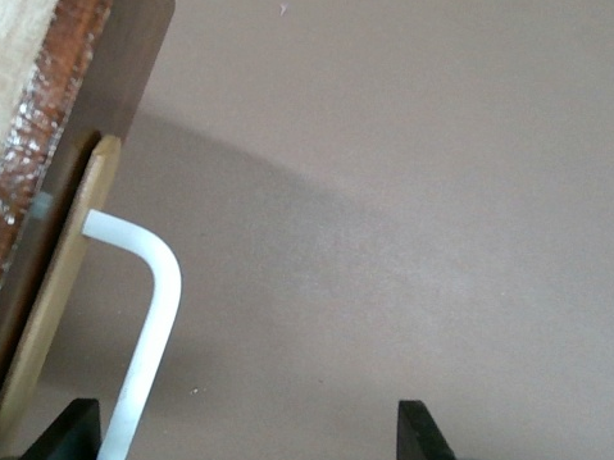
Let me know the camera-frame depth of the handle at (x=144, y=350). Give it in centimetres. Maybe 13.3 centimeters.
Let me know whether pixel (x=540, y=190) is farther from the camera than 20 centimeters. Yes
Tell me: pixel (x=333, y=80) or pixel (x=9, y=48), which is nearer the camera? I'd say pixel (x=9, y=48).
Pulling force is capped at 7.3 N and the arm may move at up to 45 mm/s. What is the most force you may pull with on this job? 7.3 N
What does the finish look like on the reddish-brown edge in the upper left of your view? It looks glossy, with bright speckled reflections along it.
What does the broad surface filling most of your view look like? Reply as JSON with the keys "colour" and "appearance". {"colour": "greyish brown", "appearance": "plain and mostly smooth, with a few small specks"}
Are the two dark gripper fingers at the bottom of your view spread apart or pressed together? They are spread apart, with a wide gap between them.
